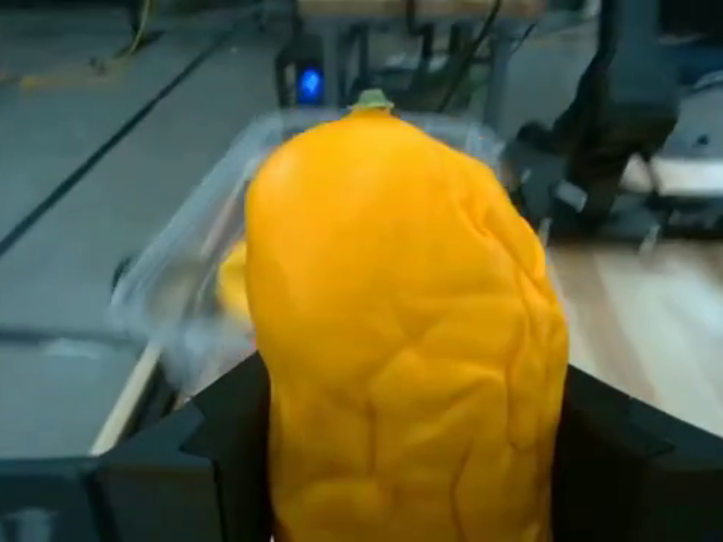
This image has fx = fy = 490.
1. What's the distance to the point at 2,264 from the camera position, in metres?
1.841
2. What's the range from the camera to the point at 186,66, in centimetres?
366.1
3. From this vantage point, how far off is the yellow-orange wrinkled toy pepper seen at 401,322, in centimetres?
7.1
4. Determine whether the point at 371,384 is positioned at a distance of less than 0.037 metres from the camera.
Nope.
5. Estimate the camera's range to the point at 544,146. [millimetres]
605
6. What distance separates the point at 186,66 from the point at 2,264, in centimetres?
237.0
